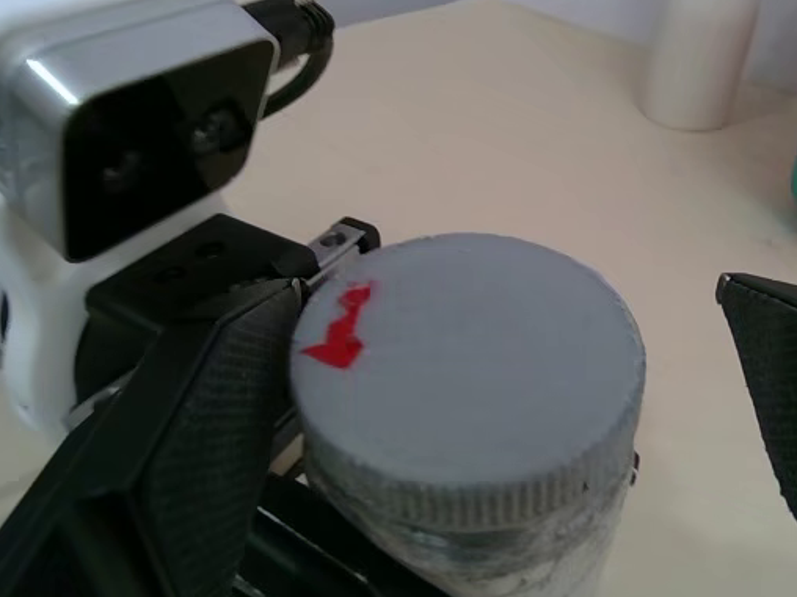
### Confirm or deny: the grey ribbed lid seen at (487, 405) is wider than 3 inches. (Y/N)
N

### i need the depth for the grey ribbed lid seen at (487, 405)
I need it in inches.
2.9

